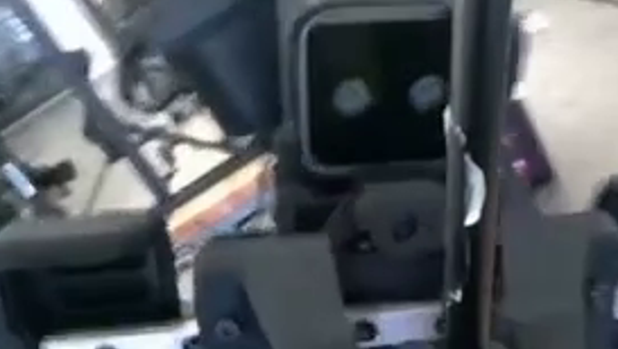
Q: By how much does the camera's distance to point x=320, y=248 exceed its distance to point x=471, y=173 (cm)?
A: 7.8
Q: By how much does the camera's distance to point x=578, y=307 exceed its distance to point x=471, y=334 (cm)?
A: 6.0
Q: By how much does the camera's distance to point x=596, y=73 exceed its distance to point x=16, y=259 (cm)?
A: 303.2
Q: Camera-to-point x=279, y=275 range (cm)?
A: 15.8
